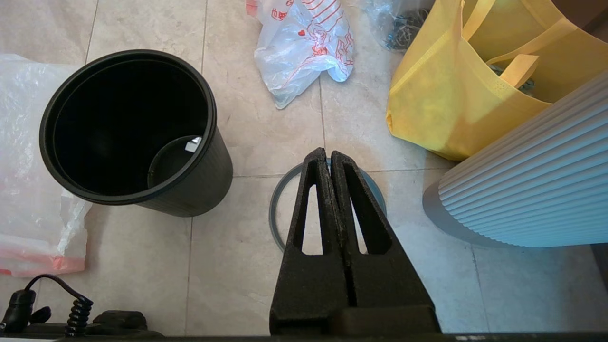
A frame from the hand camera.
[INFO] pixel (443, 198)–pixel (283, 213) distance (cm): 33
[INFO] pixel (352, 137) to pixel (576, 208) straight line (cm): 45
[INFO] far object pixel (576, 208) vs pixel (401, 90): pixel (401, 90)
